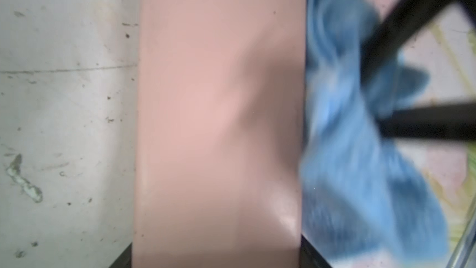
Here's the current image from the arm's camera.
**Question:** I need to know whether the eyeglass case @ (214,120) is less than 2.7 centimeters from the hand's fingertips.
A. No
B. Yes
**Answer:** A

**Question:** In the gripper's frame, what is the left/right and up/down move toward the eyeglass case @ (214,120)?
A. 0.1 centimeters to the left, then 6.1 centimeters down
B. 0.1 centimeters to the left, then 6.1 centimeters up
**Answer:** B

